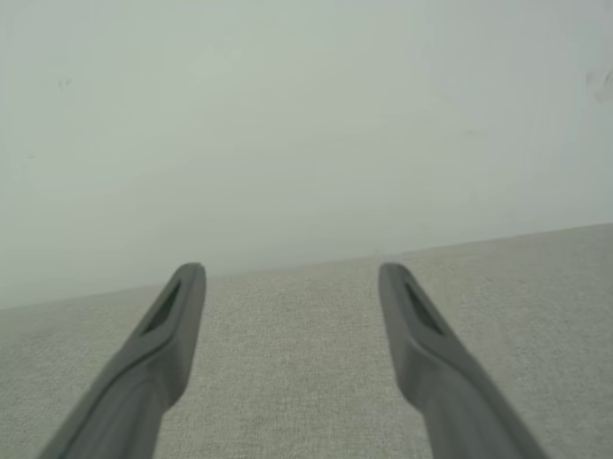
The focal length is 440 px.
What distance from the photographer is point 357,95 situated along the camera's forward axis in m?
0.600

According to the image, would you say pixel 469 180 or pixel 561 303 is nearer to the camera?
pixel 561 303

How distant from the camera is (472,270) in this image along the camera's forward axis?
0.409 meters

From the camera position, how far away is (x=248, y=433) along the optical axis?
270 mm

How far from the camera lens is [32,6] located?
1.926 ft

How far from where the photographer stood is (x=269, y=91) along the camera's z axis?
607 mm

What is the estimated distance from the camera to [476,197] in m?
0.642

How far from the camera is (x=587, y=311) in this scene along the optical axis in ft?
1.074

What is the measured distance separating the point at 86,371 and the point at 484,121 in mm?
563

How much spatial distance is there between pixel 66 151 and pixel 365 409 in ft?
2.023

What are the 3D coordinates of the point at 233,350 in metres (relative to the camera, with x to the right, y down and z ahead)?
(-0.061, 0.100, 0.353)

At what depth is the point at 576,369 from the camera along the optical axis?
0.276 metres

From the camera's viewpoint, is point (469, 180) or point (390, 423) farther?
point (469, 180)

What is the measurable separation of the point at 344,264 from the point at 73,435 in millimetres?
429

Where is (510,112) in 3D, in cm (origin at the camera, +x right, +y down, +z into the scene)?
(27.1, -15.5, 59.4)

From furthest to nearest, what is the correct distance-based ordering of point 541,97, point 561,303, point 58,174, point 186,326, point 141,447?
1. point 58,174
2. point 541,97
3. point 561,303
4. point 186,326
5. point 141,447

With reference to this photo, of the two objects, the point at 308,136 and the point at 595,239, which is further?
the point at 308,136

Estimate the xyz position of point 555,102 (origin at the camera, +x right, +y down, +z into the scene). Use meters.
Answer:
(0.326, -0.167, 0.584)

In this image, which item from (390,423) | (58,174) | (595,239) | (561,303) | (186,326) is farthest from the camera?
(58,174)

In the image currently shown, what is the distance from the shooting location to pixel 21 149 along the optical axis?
668 mm

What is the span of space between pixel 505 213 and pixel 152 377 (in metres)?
0.656

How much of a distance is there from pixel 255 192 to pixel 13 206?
1.388 ft

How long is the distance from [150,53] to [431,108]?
39.3 centimetres
